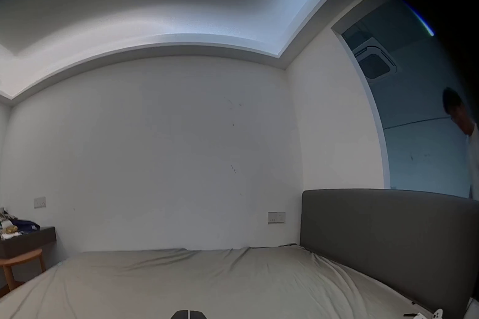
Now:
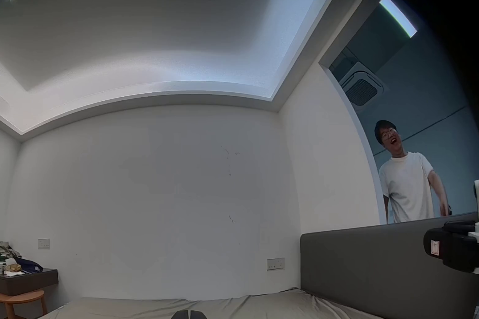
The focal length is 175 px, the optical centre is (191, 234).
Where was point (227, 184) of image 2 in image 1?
[229, 134]
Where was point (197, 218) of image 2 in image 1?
[197, 167]
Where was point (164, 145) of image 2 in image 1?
[164, 94]
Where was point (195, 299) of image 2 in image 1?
[194, 249]
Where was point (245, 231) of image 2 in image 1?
[246, 181]
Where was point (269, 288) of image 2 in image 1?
[269, 241]
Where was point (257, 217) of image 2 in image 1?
[259, 169]
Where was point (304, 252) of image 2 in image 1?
[305, 209]
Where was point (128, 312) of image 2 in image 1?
[128, 263]
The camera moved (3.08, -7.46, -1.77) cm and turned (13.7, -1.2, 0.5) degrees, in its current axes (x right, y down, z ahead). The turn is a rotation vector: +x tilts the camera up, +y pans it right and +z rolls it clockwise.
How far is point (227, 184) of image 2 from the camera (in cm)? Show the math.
Match in image 1: (229, 134)
Lens distortion: too large to triangulate
Depth by eye ≈ 143.2 cm
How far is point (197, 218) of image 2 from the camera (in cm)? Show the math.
Match in image 1: (197, 167)
Lens distortion: small
With the camera's turn undone = (197, 167) rotated by (-13.7, 1.2, -0.5) degrees = (200, 212)
Parallax in y = 212 - 218 = -6 px, too small to triangulate
Depth by eye ≈ 140.8 cm
